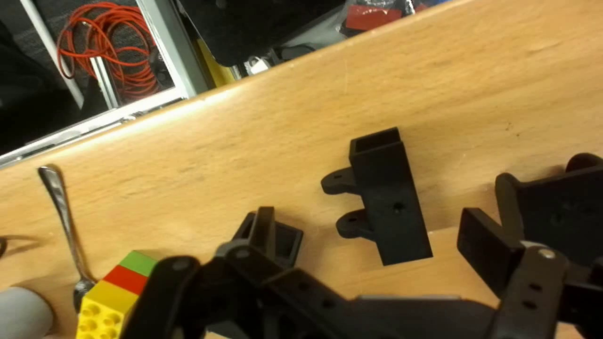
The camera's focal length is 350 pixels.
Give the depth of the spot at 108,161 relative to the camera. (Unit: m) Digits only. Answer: 0.261
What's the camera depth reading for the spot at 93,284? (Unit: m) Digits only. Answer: 0.310
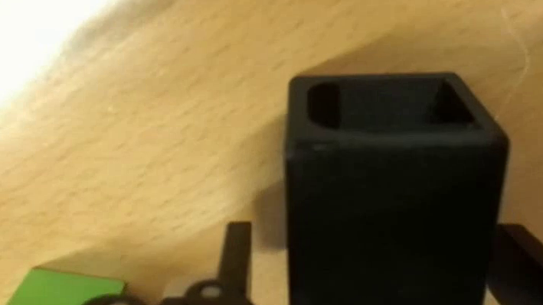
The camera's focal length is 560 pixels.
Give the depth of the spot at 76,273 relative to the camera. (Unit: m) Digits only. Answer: 0.179
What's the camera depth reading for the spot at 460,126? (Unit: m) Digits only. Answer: 0.115
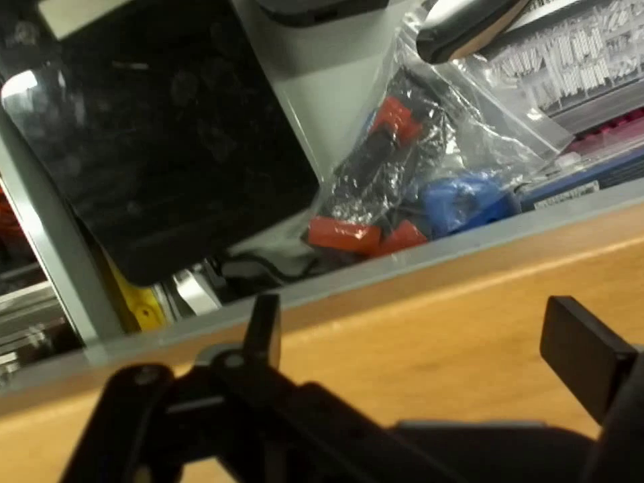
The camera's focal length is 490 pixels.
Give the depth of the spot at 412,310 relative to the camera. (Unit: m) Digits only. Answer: 0.209
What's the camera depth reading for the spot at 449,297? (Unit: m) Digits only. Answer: 0.206
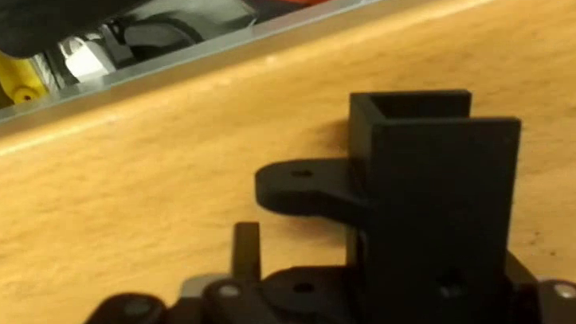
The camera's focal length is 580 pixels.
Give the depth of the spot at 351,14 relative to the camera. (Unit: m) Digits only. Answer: 0.187
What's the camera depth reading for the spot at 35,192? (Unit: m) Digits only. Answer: 0.186
